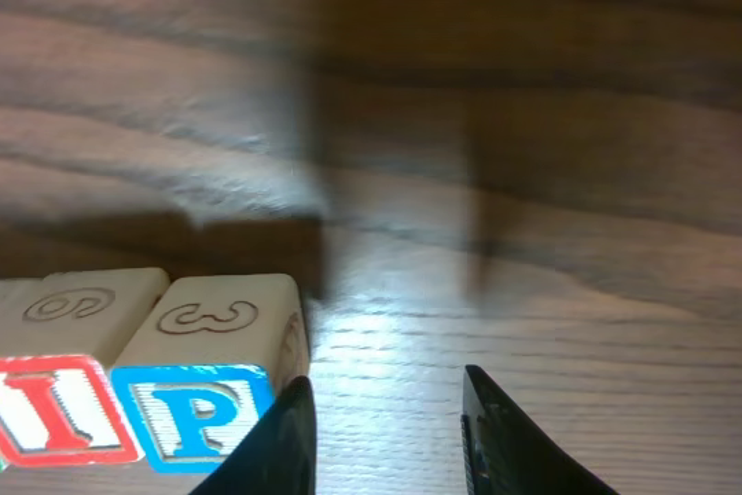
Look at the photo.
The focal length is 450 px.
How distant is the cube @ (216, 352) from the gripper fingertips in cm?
3.5

